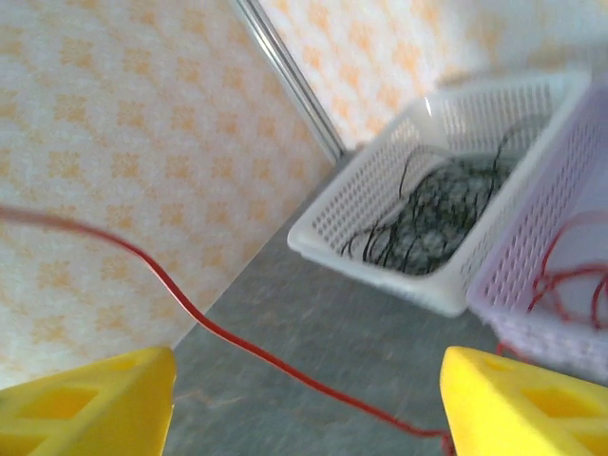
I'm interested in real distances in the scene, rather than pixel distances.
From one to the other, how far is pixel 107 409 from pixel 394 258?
1.527 ft

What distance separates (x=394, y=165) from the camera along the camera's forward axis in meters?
0.593

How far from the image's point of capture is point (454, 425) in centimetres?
8.6

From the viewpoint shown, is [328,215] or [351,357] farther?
[328,215]

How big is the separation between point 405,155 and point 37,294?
65.1 centimetres

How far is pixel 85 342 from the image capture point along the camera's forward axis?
664 millimetres

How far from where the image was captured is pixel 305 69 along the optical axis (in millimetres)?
822

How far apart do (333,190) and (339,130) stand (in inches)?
15.86

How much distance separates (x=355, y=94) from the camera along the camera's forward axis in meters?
0.779

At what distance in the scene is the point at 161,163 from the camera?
710mm

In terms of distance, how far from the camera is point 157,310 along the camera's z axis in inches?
28.85

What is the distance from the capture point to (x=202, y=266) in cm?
77.9

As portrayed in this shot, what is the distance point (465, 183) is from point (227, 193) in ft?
1.566

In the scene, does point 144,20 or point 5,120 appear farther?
point 144,20

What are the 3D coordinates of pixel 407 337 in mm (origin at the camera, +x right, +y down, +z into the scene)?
(111, 127, 416)

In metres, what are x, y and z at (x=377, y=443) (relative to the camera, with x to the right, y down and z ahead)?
(0.066, 0.207, 0.349)

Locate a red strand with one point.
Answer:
(172, 286)
